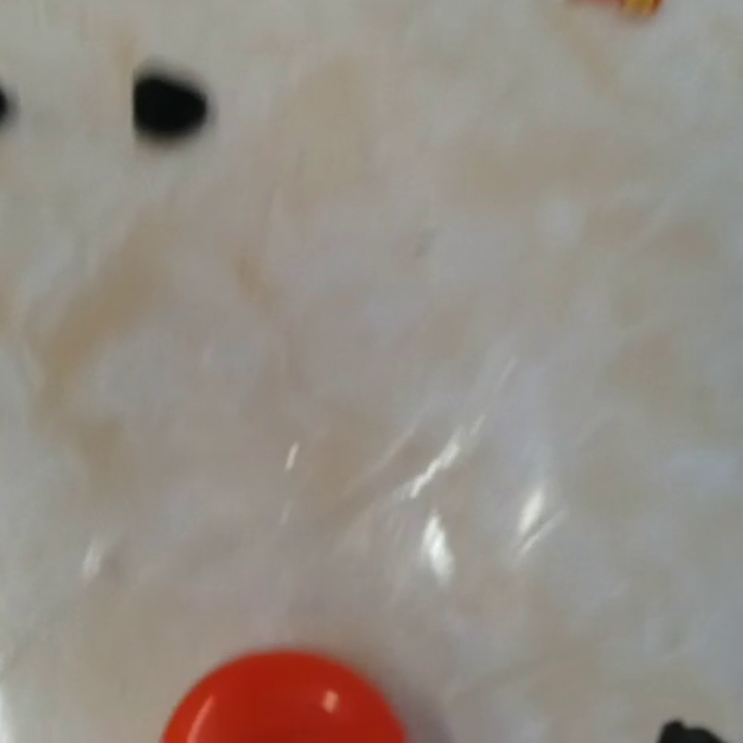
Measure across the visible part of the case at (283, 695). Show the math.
Physical size ≈ 4.0 cm
Endpoints: (185, 695), (385, 695)
Size in the image = 385 − 185 = 200 px
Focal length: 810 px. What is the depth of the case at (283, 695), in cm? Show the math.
Distance = focal length × physical size ÷ size in the image = 810 × 4.0 ÷ 200 = 16.2 cm
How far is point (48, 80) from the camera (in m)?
0.253
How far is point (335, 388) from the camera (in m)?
0.194
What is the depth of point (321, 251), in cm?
21.2
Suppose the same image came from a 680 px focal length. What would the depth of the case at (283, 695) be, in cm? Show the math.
Distance = focal length × physical size ÷ size in the image = 680 × 4.0 ÷ 200 = 13.6 cm
